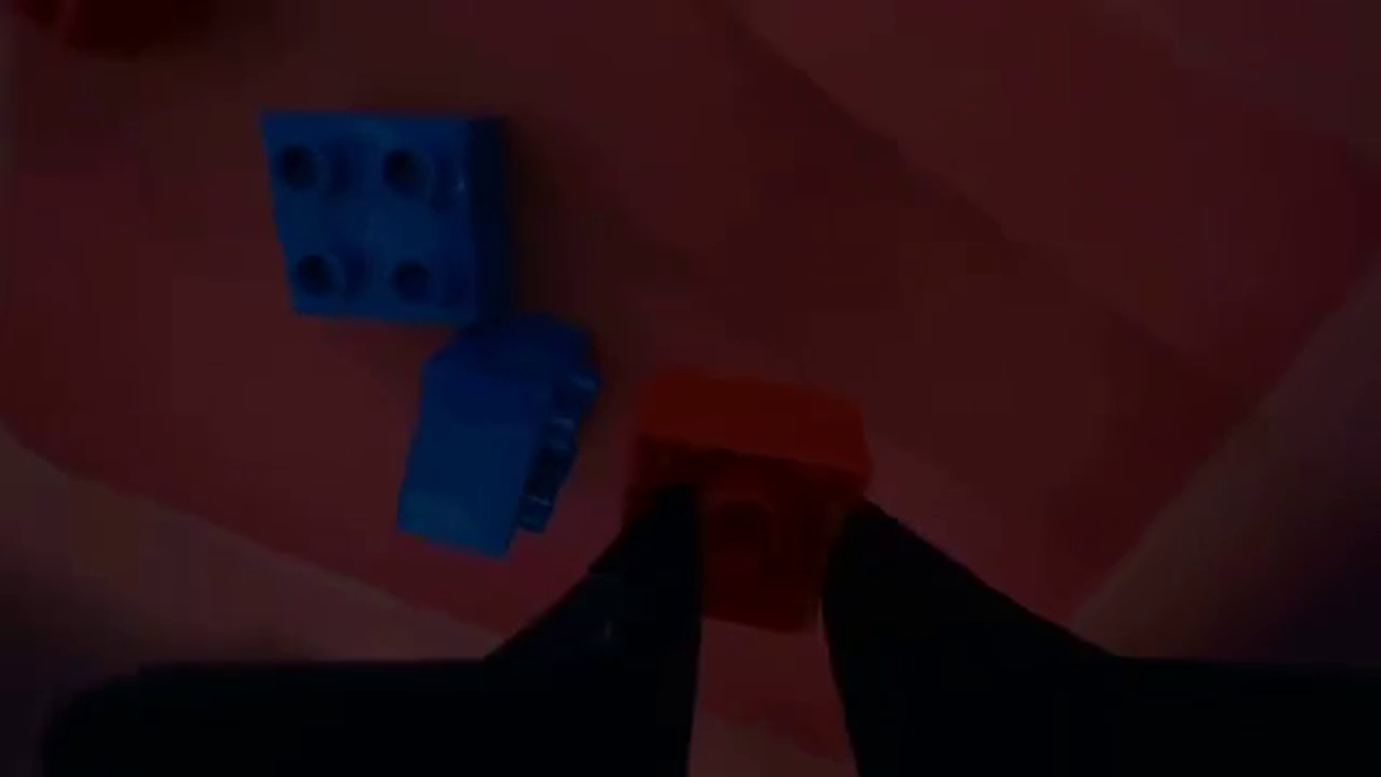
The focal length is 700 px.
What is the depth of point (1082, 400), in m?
0.134
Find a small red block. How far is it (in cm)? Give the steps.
Pixel: (743, 467)
Edges: (726, 620), (766, 382)
Size in the image = sqrt((766 - 726)^2 + (620 - 382)^2) = 241 px
Actual size: about 3.6 cm
Depth = focal length * actual size / size in the image = 700 * 3.6 / 241 = 10.5 cm
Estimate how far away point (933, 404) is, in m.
0.136
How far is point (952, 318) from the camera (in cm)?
13.0
